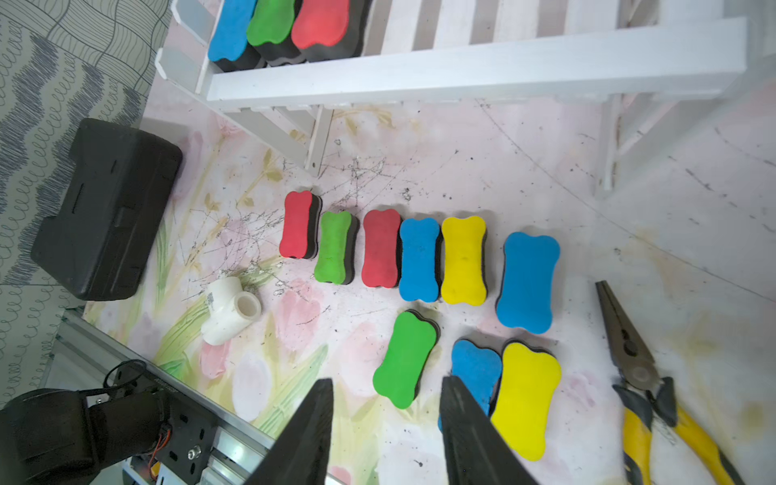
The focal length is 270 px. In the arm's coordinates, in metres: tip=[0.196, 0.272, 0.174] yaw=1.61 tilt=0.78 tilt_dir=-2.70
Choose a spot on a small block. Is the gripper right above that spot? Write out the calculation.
Small block: pixel (532, 367)
Spot straight below the gripper: (450, 342)
Offset right in the image ≈ 0.061 m
Offset up in the image ≈ -0.011 m
Image right, in the arm's axes = (cos(yaw), sin(yaw)) = (cos(1.61), sin(1.61)) = (-0.039, 0.999)
Image up, in the arm's axes = (-sin(yaw), cos(yaw)) = (-0.999, -0.039)
Move = offset right · image right + offset up · image up = 0.061 · (-0.039, 0.999) + (-0.011) · (-0.999, -0.039) = (0.009, 0.061) m
New position = tip + move = (0.196, 0.272) + (0.009, 0.061) = (0.205, 0.333) m
Length of the move = √(0.009² + 0.061²) = 0.062 m
Lined up (within 0.02 m)? 0.062 ≥ 0.02, so no
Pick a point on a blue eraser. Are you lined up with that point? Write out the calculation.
Blue eraser: pixel (532, 255)
Spot straight below the gripper: (450, 342)
Offset right in the image ≈ 0.069 m
Offset up in the image ≈ 0.066 m
Image right, in the arm's axes = (cos(yaw), sin(yaw)) = (cos(1.61), sin(1.61)) = (-0.039, 0.999)
Image up, in the arm's axes = (-sin(yaw), cos(yaw)) = (-0.999, -0.039)
Move = offset right · image right + offset up · image up = 0.069 · (-0.039, 0.999) + 0.066 · (-0.999, -0.039) = (-0.069, 0.066) m
New position = tip + move = (0.196, 0.272) + (-0.069, 0.066) = (0.127, 0.338) m
Length of the move = √((-0.069)² + 0.066²) = 0.095 m
Lined up (within 0.02 m)? 0.095 ≥ 0.02, so no
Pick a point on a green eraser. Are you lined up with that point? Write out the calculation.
Green eraser: pixel (416, 332)
Spot straight below the gripper: (450, 342)
Offset right in the image ≈ -0.027 m
Offset up in the image ≈ 0.009 m
Image right, in the arm's axes = (cos(yaw), sin(yaw)) = (cos(1.61), sin(1.61)) = (-0.039, 0.999)
Image up, in the arm's axes = (-sin(yaw), cos(yaw)) = (-0.999, -0.039)
Move = offset right · image right + offset up · image up = -0.027 · (-0.039, 0.999) + 0.009 · (-0.999, -0.039) = (-0.008, -0.027) m
New position = tip + move = (0.196, 0.272) + (-0.008, -0.027) = (0.188, 0.245) m
Length of the move = √((-0.008)² + (-0.027)²) = 0.028 m
Lined up (within 0.02 m)? 0.028 ≥ 0.02, so no
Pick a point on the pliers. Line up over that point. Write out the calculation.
Pliers: pixel (648, 396)
Spot straight below the gripper: (450, 342)
Offset right in the image ≈ 0.130 m
Offset up in the image ≈ -0.025 m
Image right, in the arm's axes = (cos(yaw), sin(yaw)) = (cos(1.61), sin(1.61)) = (-0.039, 0.999)
Image up, in the arm's axes = (-sin(yaw), cos(yaw)) = (-0.999, -0.039)
Move = offset right · image right + offset up · image up = 0.130 · (-0.039, 0.999) + (-0.025) · (-0.999, -0.039) = (0.020, 0.131) m
New position = tip + move = (0.196, 0.272) + (0.020, 0.131) = (0.216, 0.403) m
Length of the move = √(0.020² + 0.131²) = 0.133 m
Lined up already (within 0.02 m)? 0.133 ≥ 0.02, so no
